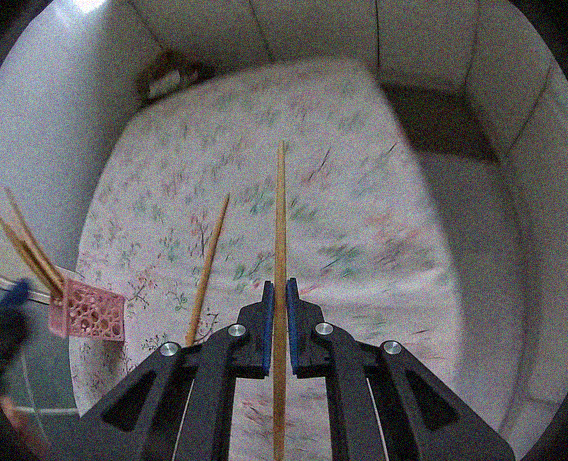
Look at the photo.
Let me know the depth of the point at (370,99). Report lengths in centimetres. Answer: About 24.9 centimeters.
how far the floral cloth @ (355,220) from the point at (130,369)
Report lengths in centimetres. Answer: The distance is about 33.1 centimeters.
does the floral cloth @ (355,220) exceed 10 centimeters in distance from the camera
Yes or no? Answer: Yes.
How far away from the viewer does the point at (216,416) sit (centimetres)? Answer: Approximately 3.8 centimeters.
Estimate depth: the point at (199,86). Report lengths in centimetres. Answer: The camera is 37.0 centimeters from the point at (199,86).
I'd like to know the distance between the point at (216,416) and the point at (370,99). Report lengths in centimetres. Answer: That's roughly 34.9 centimeters.
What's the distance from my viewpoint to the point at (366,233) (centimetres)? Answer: About 19.5 centimeters from the camera.
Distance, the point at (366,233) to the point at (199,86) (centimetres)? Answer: I get 44.6 centimeters.
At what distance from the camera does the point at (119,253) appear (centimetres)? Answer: 26.6 centimeters, roughly.
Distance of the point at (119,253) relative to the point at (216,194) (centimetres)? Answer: It comes to 18.5 centimeters.
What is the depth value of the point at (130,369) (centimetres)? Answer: It's about 19.6 centimeters away.
